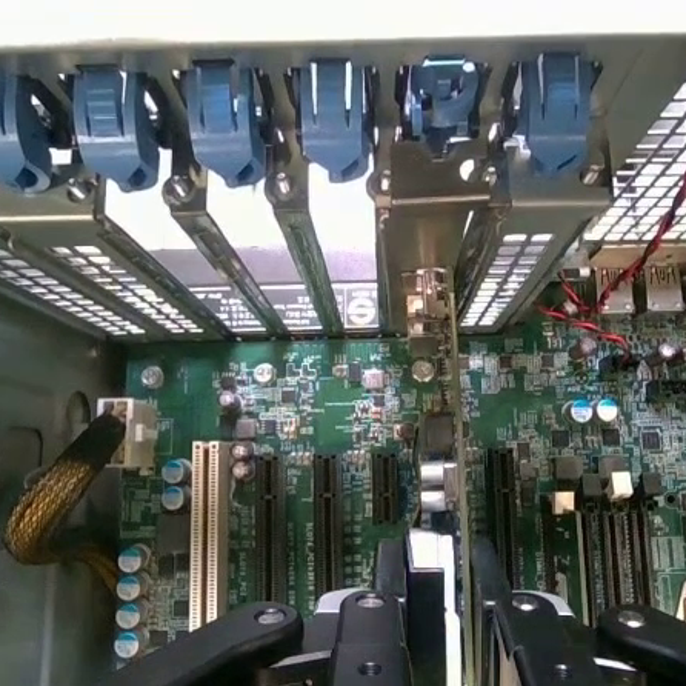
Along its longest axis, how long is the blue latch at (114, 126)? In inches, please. 0.8
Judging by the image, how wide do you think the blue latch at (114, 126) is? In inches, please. 0.5
